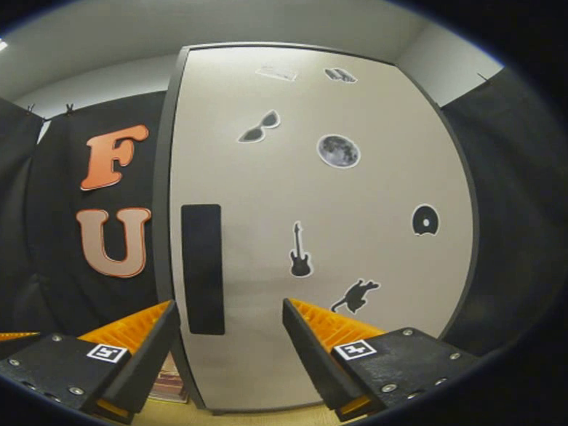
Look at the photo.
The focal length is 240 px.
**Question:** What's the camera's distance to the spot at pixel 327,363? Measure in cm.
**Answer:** 6.7 centimetres

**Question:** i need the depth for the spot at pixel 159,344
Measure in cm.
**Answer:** 8.2 centimetres

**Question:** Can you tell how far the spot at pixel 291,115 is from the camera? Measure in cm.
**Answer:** 18.9 centimetres

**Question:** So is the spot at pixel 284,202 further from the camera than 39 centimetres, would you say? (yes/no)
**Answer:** no

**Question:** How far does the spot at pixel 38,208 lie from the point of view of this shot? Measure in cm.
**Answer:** 28.3 centimetres

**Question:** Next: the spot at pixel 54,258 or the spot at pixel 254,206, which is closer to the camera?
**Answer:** the spot at pixel 254,206

